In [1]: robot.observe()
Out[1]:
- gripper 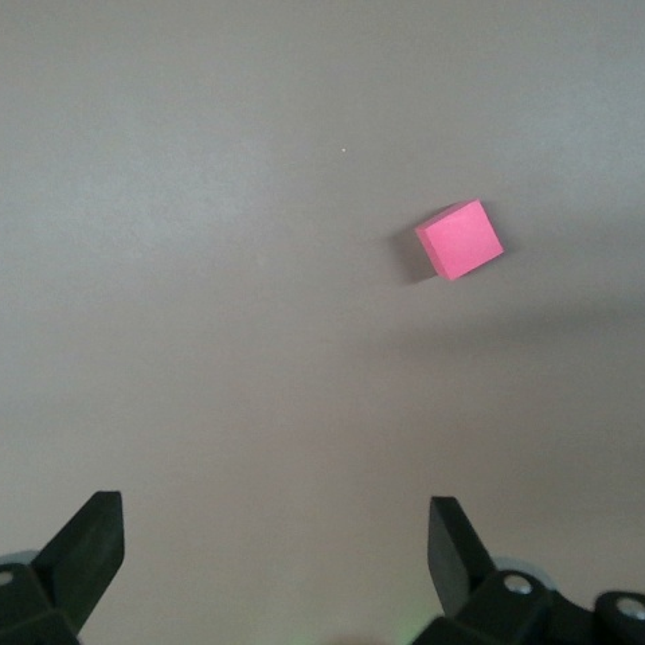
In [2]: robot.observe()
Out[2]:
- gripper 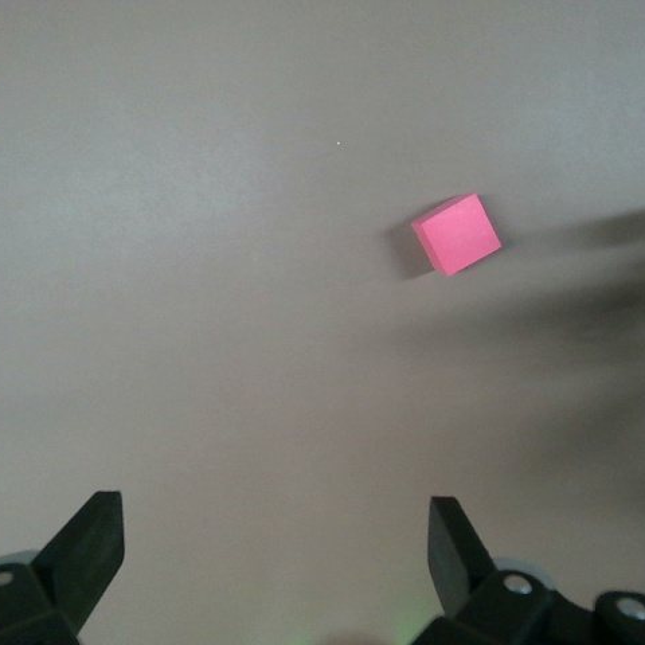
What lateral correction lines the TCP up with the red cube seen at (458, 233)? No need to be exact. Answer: Centering the tool tip on the red cube seen at (458, 233) calls for a sideways translation of 0.15 m to the right.
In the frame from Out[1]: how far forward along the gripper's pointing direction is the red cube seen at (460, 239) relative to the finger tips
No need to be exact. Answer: The approach-axis offset between the TCP and the red cube seen at (460, 239) is 0.36 m.
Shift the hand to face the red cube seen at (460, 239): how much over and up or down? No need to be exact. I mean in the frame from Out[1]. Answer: Aiming the tool tip at the red cube seen at (460, 239) without moving forward requires 0.16 m to the right and 0.12 m up.
